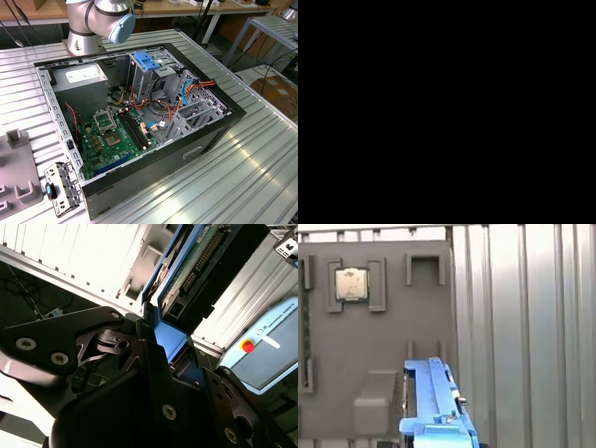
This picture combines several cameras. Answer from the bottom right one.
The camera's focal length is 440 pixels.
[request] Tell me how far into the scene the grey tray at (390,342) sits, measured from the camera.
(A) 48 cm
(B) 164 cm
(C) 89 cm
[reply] (A)
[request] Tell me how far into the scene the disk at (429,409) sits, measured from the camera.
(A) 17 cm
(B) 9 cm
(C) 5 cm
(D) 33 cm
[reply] (A)
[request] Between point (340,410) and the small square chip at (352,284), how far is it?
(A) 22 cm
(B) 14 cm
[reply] (B)
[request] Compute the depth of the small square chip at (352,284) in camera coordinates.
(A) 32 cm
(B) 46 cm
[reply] (B)
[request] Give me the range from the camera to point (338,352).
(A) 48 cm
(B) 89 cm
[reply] (A)
